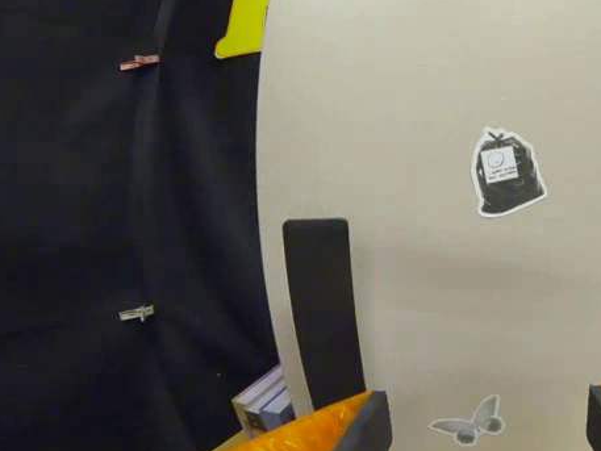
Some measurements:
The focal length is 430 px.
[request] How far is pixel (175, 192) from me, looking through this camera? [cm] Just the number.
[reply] 105.3
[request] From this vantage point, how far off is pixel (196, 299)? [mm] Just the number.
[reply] 1065
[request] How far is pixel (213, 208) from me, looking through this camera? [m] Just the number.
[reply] 1.008
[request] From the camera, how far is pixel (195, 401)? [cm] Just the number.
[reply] 110.4
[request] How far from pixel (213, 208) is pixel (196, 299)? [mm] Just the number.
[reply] 262
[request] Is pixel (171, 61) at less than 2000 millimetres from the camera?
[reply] yep
